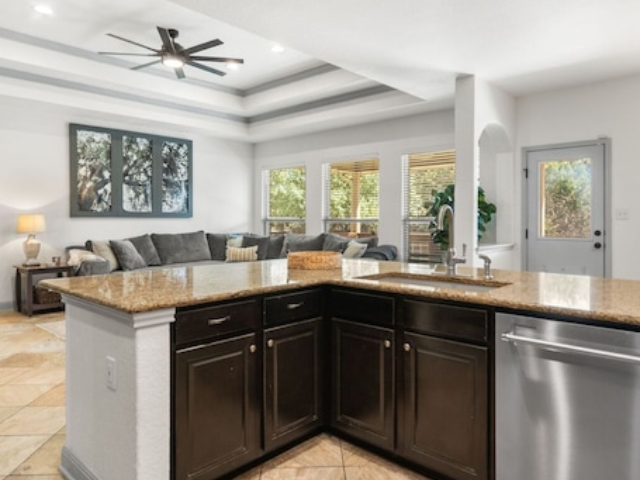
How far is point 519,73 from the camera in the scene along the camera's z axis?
4.35 metres

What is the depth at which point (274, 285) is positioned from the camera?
227 centimetres

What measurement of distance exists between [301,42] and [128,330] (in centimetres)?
268

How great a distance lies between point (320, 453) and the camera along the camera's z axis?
2.48 m

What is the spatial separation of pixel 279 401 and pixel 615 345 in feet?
4.97

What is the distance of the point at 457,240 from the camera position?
452 cm

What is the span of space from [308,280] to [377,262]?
3.18 ft

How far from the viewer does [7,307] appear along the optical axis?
5.92m

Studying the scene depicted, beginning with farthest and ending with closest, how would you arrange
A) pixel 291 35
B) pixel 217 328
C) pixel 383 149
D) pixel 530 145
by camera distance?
pixel 383 149, pixel 530 145, pixel 291 35, pixel 217 328

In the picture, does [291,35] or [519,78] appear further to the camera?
[519,78]

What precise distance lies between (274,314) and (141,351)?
0.69 meters

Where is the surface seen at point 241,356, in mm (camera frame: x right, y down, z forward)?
(-364, 535, 2143)

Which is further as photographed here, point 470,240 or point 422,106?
point 422,106

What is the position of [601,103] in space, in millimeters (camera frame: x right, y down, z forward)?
(3008, -1464, 4667)

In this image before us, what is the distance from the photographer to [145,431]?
1.82 metres

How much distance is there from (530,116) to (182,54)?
397 centimetres

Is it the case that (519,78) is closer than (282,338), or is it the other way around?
(282,338)

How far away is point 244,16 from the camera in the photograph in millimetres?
3058

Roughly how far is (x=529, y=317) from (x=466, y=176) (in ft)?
9.17

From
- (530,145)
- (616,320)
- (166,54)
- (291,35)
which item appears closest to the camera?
(616,320)

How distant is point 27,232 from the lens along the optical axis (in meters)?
5.79

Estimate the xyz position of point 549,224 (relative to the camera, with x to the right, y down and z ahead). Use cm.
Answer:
(266, -19, 518)

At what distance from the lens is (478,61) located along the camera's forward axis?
3991 millimetres
